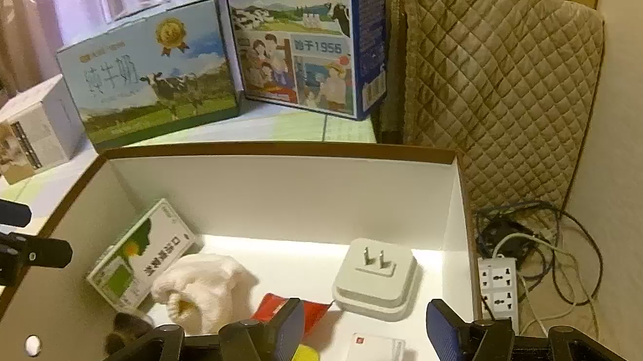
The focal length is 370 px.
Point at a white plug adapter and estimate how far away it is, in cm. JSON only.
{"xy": [372, 283], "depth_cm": 29.2}
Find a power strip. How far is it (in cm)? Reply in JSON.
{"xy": [497, 272], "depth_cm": 60.8}
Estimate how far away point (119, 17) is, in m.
0.419
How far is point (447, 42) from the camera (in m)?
0.534
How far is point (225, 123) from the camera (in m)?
0.534
